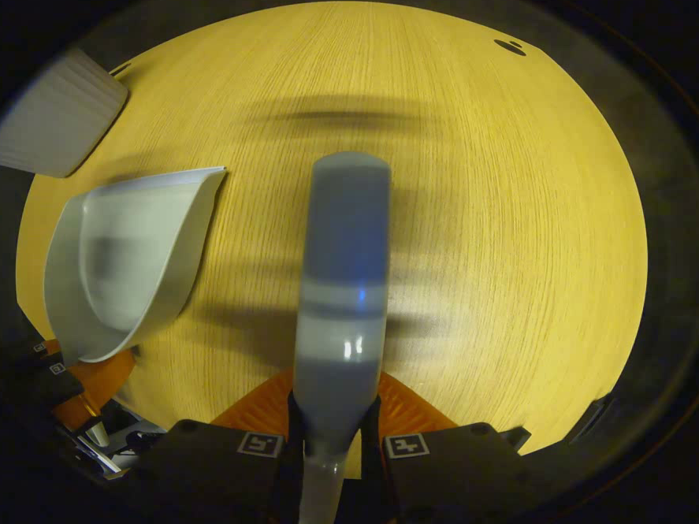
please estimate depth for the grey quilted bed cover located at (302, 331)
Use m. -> Grey quilted bed cover not visible
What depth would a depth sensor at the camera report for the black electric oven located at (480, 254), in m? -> Not in this picture
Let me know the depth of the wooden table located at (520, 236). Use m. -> 0.147
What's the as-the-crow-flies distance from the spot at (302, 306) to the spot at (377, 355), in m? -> 0.039
